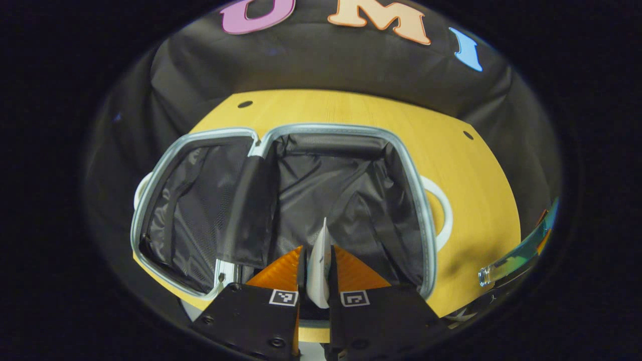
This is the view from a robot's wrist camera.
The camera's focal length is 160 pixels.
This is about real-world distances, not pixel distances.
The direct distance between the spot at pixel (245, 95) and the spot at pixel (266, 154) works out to 495mm.
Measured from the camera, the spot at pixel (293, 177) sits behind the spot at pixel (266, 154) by 39mm.
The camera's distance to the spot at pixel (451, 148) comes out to 355mm.
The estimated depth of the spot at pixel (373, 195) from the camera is 246mm.
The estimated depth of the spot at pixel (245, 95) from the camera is 493mm.
